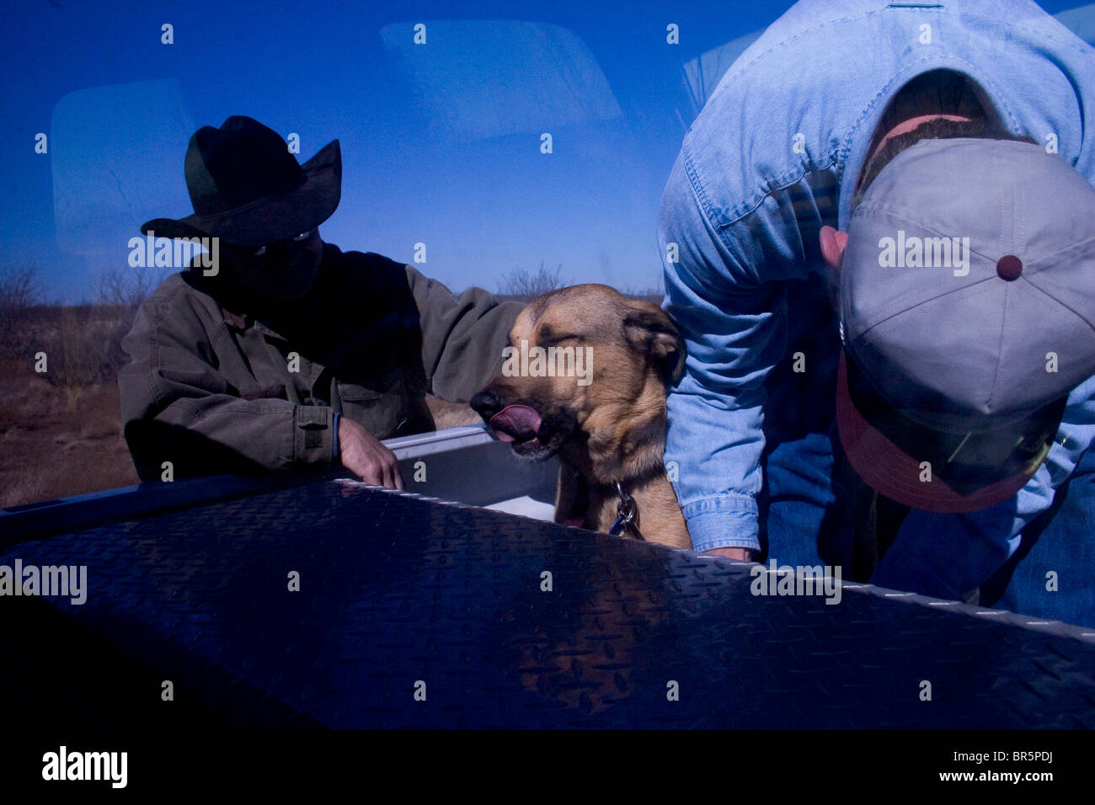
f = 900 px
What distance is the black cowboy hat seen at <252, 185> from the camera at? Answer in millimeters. 1457 mm.
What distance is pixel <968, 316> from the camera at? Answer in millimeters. 744 mm.
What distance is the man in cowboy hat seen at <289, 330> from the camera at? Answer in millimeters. 1512 mm.
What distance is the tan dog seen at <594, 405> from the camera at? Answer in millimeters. 1403 mm.
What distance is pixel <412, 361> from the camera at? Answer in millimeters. 1631 mm.
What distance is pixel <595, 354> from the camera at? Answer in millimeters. 1407 mm.
